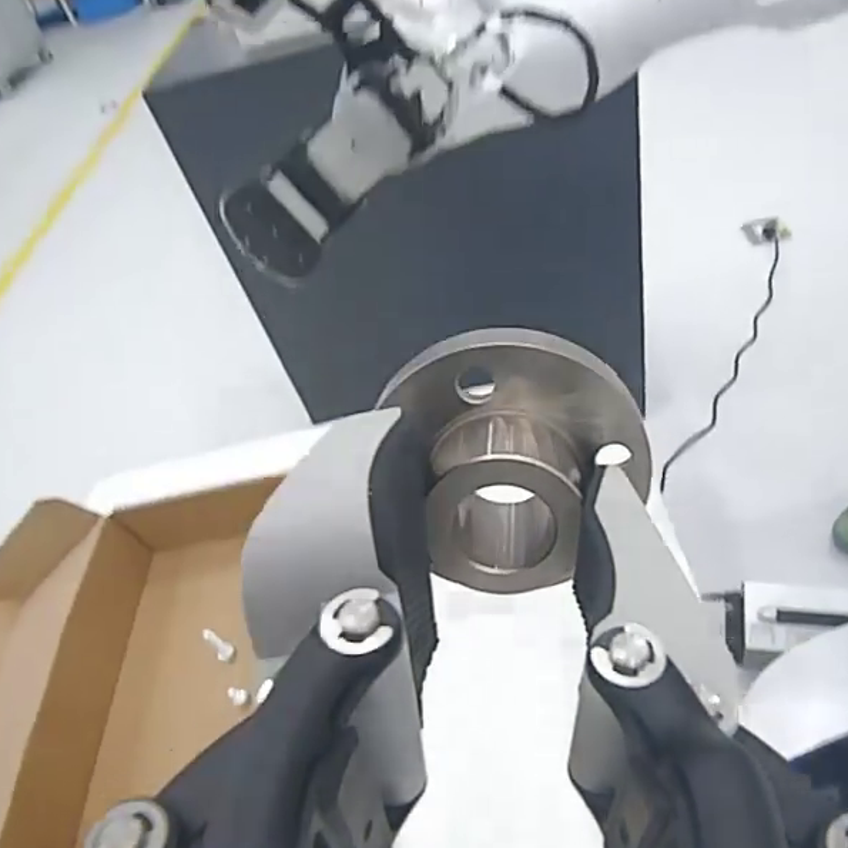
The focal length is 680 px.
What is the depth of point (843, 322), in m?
1.747
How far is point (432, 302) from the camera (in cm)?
128.3
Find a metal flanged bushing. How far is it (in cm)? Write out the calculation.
Location: (518, 416)
Endpoints: (485, 331), (565, 580)
Size in the image = sqrt((565 - 485)**2 + (580 - 331)**2) = 262 px
True size ~ 5.1 cm
Distance = focal length * true size / size in the image = 680 * 5.1 / 262 = 13.2 cm
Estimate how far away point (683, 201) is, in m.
2.242
